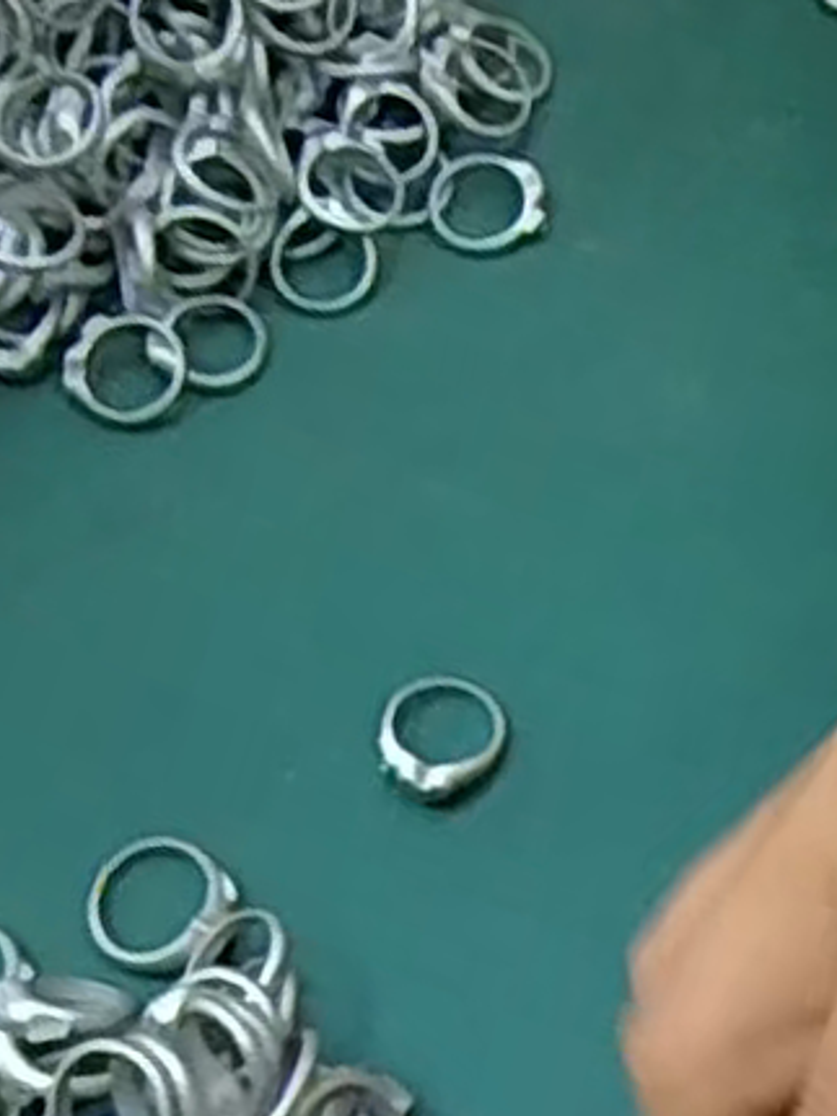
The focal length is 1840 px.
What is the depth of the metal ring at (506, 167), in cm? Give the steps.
Edges: (425, 206), (545, 206)
Real size ≈ 2.3 cm
Apparent size = 545 − 425 = 120 px
Depth = focal length × real size / apparent size = 1840 × 2.3 / 120 = 35.3 cm
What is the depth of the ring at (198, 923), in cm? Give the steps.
Edges: (201, 848), (108, 959)
Real size ≈ 2.2 cm
Apparent size = √((201 − 108)² + (959 − 848)²) = 145 px
Depth = focal length × real size / apparent size = 1840 × 2.2 / 145 = 27.9 cm
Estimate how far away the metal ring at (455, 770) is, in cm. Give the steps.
Edges: (374, 737), (510, 737)
Real size ≈ 2.1 cm
Apparent size = 510 − 374 = 136 px
Depth = focal length × real size / apparent size = 1840 × 2.1 / 136 = 28.4 cm
